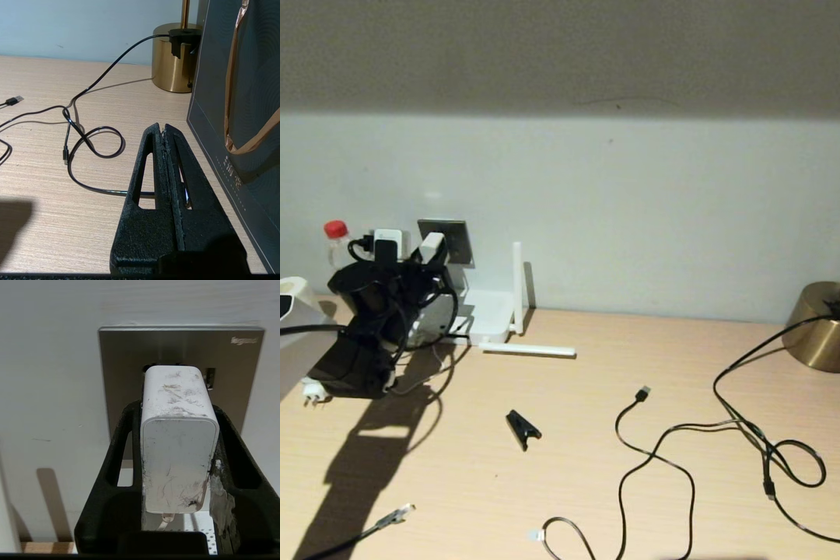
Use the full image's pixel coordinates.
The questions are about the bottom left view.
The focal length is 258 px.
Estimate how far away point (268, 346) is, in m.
0.142
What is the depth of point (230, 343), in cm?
13.1
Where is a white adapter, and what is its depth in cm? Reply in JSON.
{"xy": [177, 441], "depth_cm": 10.1}
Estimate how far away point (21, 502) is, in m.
0.210
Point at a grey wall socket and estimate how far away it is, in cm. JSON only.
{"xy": [134, 354], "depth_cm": 13.3}
